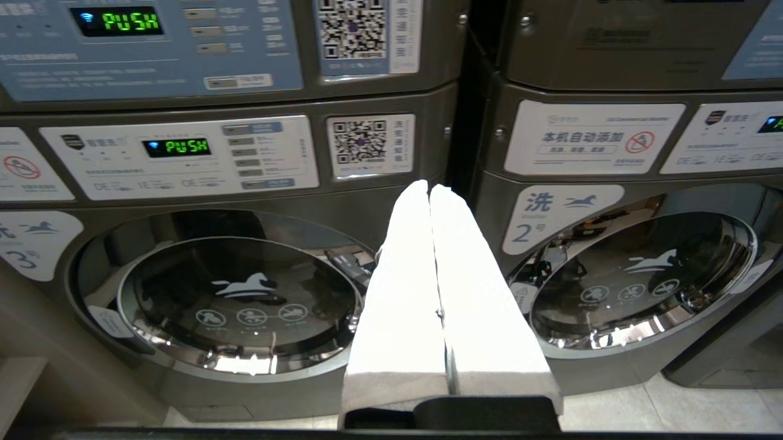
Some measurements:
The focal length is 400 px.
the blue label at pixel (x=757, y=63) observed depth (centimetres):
42.3
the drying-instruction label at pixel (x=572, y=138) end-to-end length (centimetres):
19.4
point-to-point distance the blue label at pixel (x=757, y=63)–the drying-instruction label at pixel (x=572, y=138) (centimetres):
19.1
